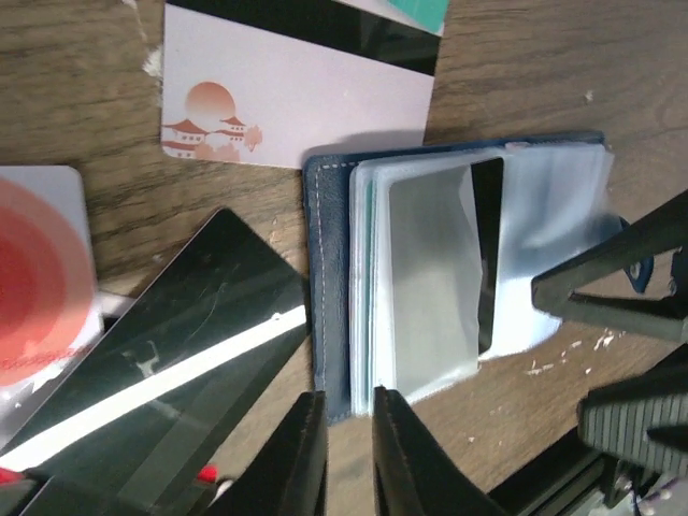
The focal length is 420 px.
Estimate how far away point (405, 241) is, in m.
0.14
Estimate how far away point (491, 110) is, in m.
0.16
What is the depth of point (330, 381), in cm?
15.9
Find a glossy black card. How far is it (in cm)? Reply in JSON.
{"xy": [148, 405], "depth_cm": 12.5}
